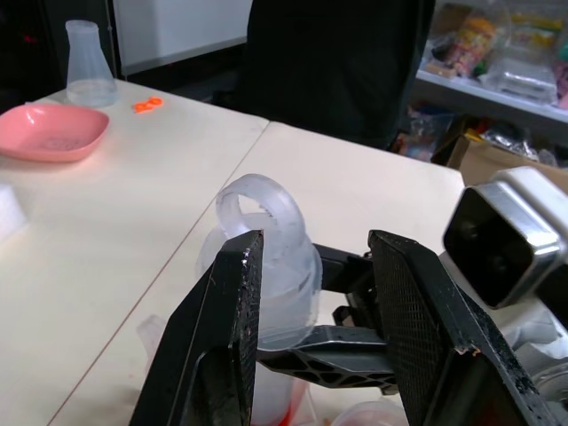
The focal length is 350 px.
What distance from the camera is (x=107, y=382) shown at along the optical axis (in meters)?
0.281

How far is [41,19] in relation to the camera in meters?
0.888

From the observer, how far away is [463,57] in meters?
1.413

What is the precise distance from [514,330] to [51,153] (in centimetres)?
52.0

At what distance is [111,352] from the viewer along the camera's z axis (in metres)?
0.299

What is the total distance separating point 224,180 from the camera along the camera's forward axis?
521 millimetres

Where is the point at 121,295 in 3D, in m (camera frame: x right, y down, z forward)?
(-0.158, 0.078, 0.341)

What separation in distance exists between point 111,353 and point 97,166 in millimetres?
294

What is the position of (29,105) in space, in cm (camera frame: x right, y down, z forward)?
(-38.0, -16.7, 51.9)

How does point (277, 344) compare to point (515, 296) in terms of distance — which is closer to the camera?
point (277, 344)

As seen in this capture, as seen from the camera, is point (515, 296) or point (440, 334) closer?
point (440, 334)

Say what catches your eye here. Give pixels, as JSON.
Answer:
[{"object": "white ring-topped plunger", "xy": [261, 213]}]

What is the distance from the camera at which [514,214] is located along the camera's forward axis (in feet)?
0.402

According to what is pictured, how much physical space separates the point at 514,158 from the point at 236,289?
64.05 inches

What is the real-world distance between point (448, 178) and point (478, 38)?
104.5cm

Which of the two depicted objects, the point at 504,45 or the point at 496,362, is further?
the point at 504,45

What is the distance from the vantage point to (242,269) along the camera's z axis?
7.5 centimetres

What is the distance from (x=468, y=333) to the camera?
6.2cm
